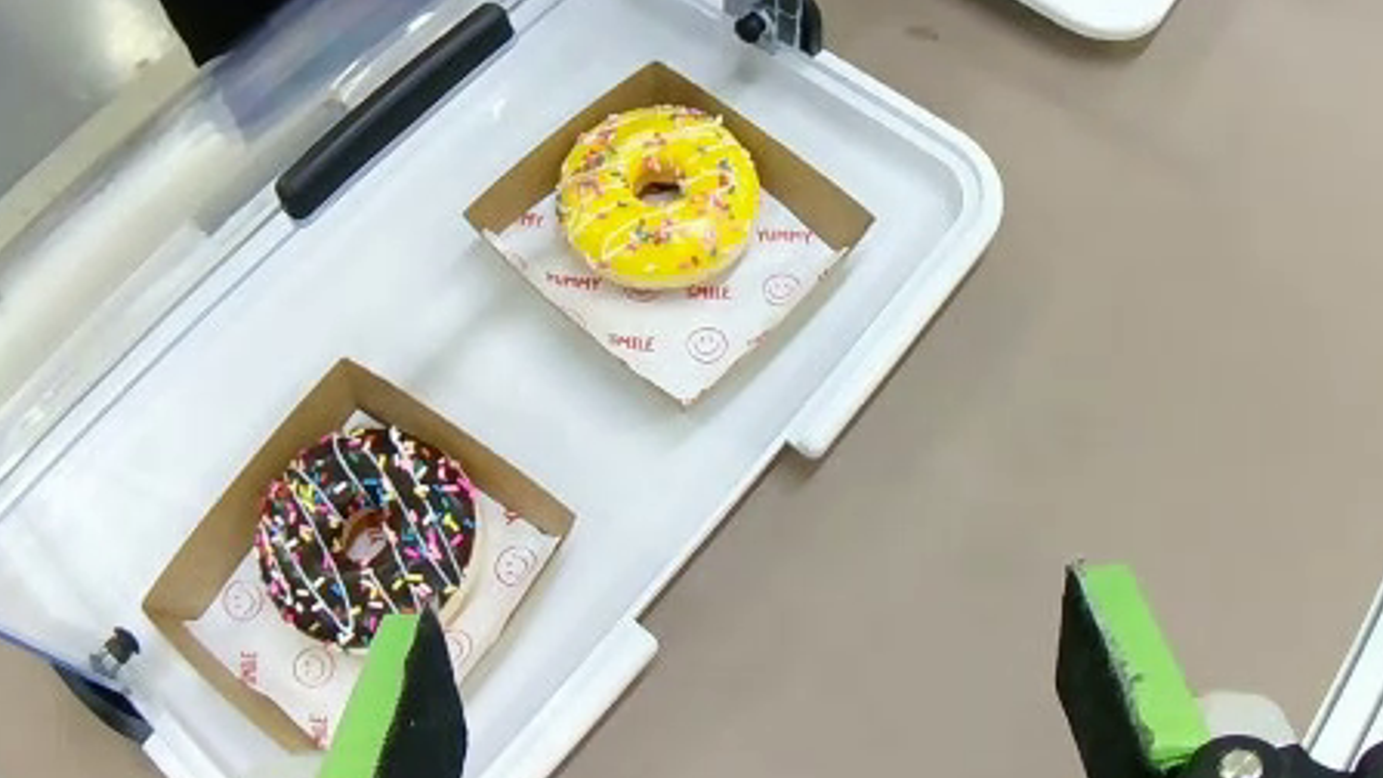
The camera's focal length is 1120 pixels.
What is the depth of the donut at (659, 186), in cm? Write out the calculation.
Actual size ≈ 9.0 cm
Edge pixels: (560, 197), (757, 197)
Apparent size = 757 − 560 = 197 px
Depth = focal length × actual size / apparent size = 1120 × 9.0 / 197 = 51.2 cm
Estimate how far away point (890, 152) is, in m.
0.542
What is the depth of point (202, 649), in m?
0.413
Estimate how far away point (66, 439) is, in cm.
29.9
